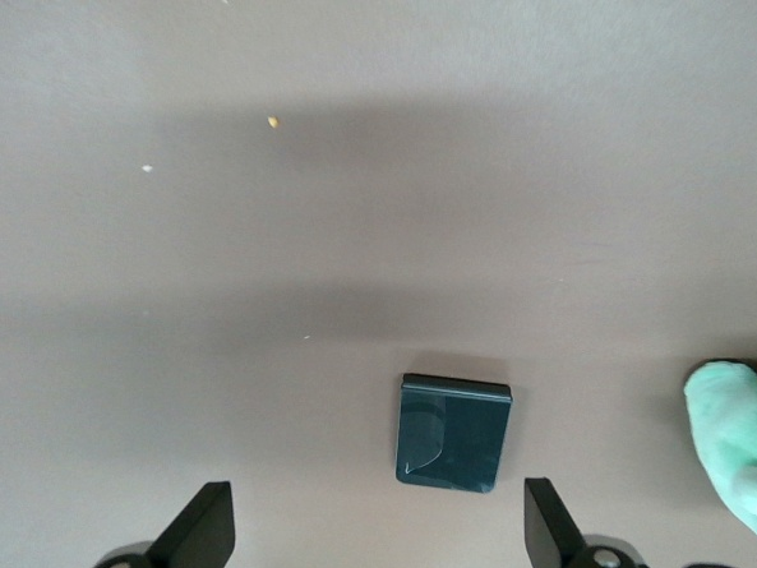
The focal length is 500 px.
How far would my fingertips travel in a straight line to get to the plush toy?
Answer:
205 millimetres
